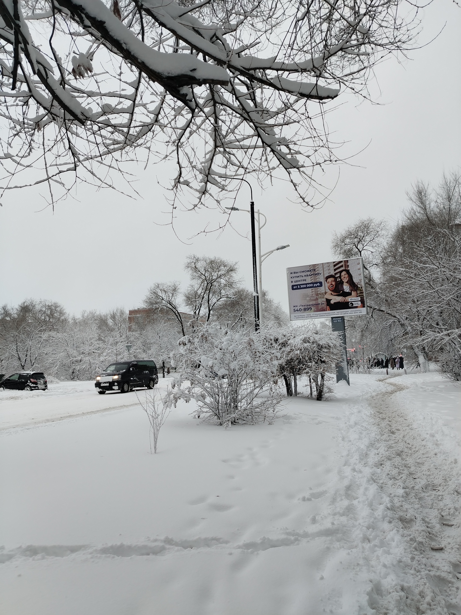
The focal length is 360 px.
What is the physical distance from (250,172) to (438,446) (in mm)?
5277

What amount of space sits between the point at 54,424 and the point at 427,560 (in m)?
7.45

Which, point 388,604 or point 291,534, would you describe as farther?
point 291,534

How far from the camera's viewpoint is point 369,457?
499 centimetres

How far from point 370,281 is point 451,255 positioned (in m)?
15.9

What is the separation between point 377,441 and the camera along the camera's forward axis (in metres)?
6.07

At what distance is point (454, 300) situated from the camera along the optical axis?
10906 mm

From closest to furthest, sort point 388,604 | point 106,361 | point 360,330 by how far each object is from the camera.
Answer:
point 388,604
point 360,330
point 106,361

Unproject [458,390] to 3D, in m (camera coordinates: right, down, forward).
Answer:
(7.73, 2.82, 12.08)

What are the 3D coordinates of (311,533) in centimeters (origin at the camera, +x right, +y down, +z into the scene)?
(61, 171, 270)

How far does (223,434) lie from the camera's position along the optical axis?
5.90 m

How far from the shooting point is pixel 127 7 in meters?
3.74

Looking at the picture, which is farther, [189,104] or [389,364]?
[389,364]

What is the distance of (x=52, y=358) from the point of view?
3547 cm

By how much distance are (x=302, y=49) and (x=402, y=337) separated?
66.2 ft

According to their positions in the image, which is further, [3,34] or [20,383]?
[20,383]

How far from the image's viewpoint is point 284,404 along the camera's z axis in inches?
381

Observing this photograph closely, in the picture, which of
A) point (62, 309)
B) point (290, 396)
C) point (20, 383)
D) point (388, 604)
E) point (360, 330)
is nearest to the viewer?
point (388, 604)

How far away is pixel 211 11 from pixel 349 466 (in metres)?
5.68

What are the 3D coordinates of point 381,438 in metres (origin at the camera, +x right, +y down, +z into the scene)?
(2.72, 2.35, 6.40)

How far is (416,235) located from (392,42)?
20573 millimetres

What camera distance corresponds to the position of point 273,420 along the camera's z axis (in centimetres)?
731

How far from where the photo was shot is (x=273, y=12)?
11.1ft
